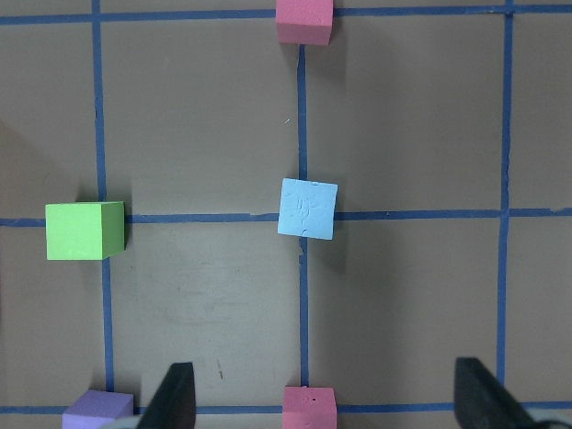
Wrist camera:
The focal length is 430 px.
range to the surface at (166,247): 52 cm.
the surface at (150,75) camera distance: 51 cm.
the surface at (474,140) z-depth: 50 cm.
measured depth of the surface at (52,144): 51 cm.
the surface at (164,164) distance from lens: 51 cm.
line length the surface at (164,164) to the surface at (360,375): 35 cm.
